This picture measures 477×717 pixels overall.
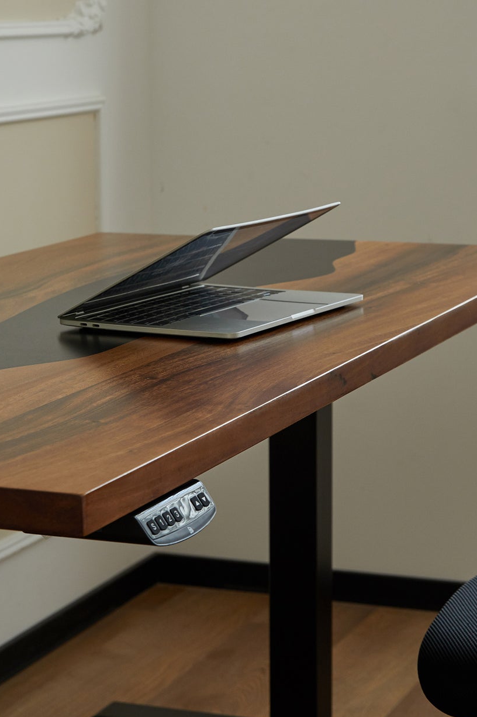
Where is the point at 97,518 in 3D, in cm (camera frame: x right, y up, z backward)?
(-10, -12, -104)

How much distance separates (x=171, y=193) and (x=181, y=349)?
169 cm

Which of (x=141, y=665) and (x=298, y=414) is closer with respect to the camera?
(x=298, y=414)

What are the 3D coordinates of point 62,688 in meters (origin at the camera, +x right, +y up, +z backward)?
(-0.33, -0.61, -2.66)

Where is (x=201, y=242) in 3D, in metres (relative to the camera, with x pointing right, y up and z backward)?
(-0.04, 0.13, -1.63)

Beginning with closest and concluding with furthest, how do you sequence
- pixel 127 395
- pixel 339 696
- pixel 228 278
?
pixel 127 395 → pixel 228 278 → pixel 339 696

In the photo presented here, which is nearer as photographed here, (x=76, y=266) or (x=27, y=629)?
(x=76, y=266)

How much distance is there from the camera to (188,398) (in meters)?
1.30

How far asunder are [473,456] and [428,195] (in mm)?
552

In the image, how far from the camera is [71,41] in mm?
2807

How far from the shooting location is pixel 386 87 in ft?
9.74

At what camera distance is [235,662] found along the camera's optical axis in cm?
280

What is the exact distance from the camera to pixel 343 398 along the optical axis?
3113 millimetres

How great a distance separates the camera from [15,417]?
1246mm

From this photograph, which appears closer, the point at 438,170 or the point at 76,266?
the point at 76,266

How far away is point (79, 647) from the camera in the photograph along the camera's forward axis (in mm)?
2874

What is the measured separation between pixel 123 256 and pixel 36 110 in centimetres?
60

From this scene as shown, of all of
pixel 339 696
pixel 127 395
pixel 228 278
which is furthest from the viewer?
pixel 339 696

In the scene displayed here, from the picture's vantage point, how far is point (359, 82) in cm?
299

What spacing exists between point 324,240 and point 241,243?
676 millimetres

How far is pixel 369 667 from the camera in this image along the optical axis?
2.78 metres

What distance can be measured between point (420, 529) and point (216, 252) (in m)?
1.51

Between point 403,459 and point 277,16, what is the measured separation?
3.20 ft
